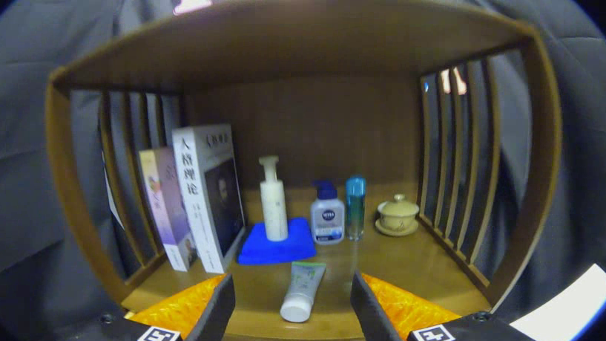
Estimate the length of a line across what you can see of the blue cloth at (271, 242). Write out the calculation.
Actual size ≈ 12.5 cm
Endpoints: (243, 246), (310, 237)
Size in the image = √((310 − 243)² + (246 − 237)²) = 68 px
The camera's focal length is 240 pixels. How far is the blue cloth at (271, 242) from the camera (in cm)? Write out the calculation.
Depth = focal length × actual size ÷ size in the image = 240 × 12.5 ÷ 68 = 44.1 cm
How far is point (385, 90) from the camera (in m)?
0.463
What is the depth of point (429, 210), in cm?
45.9
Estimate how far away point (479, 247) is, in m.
0.274
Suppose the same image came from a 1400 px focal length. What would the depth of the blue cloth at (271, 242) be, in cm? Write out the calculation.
Depth = focal length × actual size ÷ size in the image = 1400 × 12.5 ÷ 68 = 257.4 cm
